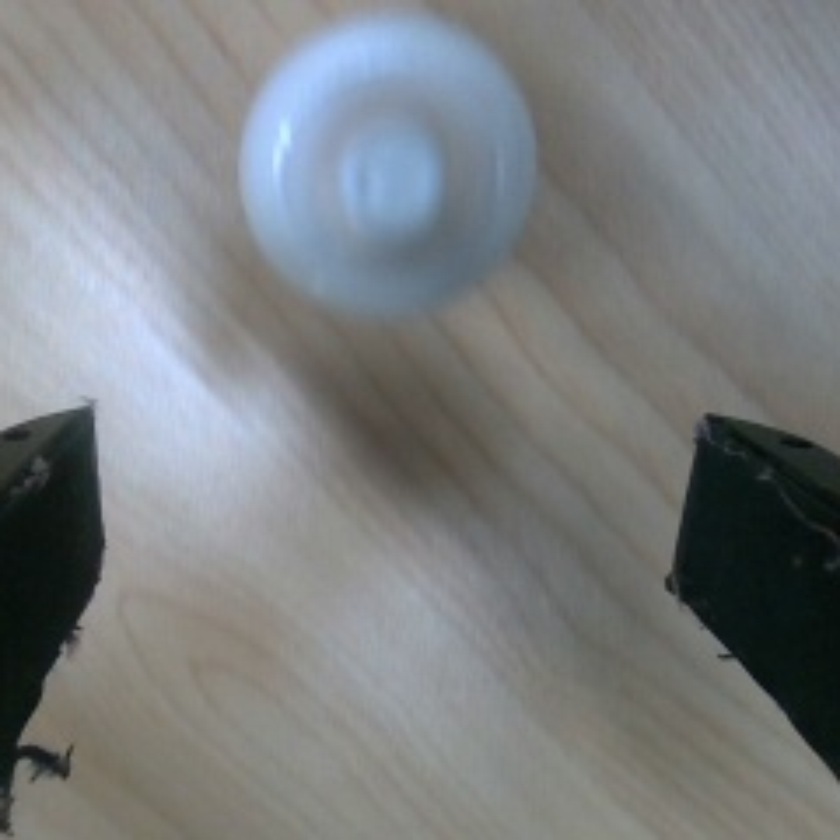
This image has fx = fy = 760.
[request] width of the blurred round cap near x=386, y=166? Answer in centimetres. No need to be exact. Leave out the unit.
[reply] 5
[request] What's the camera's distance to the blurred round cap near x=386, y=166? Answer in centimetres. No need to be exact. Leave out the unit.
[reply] 12
